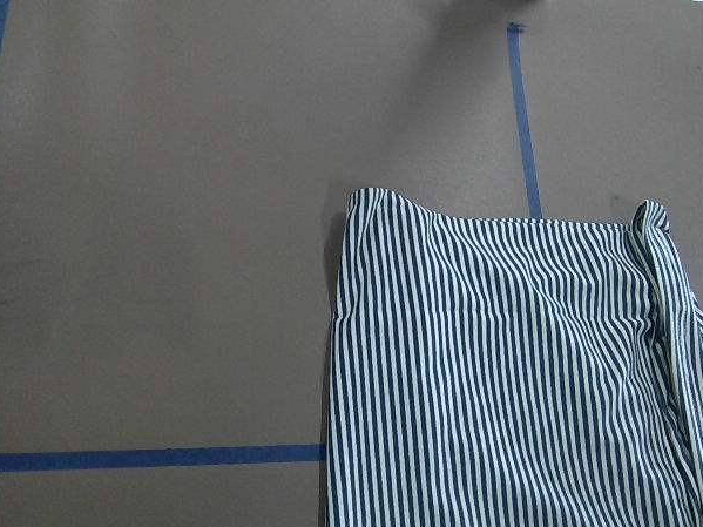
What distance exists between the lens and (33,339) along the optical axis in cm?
32.8

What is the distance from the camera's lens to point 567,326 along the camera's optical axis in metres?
0.388

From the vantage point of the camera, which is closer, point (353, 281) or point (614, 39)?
point (353, 281)

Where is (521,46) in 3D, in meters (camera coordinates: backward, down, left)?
(-0.469, -0.185, -0.145)

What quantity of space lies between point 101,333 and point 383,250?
0.190m

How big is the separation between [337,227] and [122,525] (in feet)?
0.748

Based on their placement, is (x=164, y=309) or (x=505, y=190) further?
(x=505, y=190)

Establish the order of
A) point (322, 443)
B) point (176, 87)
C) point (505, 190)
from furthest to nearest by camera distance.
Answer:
point (505, 190) → point (176, 87) → point (322, 443)

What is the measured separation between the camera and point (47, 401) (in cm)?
32.0

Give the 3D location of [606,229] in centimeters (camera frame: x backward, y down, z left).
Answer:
(-42.7, -2.6, -19.8)

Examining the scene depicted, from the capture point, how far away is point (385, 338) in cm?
36.5

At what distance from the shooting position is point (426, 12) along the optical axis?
0.460 m

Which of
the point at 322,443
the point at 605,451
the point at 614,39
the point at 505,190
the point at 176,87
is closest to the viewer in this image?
the point at 322,443

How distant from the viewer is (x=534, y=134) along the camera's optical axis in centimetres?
44.4

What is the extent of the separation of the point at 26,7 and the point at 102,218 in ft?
0.578

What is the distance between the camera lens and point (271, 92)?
410mm

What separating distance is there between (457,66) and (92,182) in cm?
29.5

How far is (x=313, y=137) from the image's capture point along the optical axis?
1.332 ft

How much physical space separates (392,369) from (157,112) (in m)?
0.244

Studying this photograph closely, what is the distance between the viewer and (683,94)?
19.22 inches

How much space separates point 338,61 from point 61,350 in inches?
11.30

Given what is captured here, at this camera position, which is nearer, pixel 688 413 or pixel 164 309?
pixel 164 309

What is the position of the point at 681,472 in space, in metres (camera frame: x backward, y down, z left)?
(-0.373, 0.143, -0.225)
